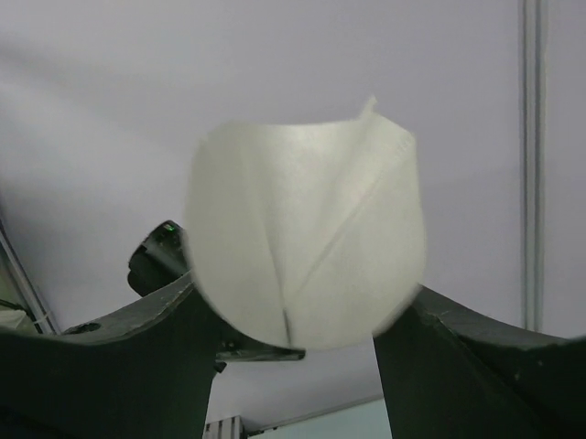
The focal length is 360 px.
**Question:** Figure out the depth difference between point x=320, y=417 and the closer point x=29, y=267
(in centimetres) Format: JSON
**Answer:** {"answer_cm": 12.3}

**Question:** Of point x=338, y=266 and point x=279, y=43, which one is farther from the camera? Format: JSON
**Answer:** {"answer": "point x=279, y=43"}

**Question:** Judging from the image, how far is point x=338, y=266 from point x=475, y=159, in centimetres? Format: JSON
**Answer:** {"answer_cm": 72.5}

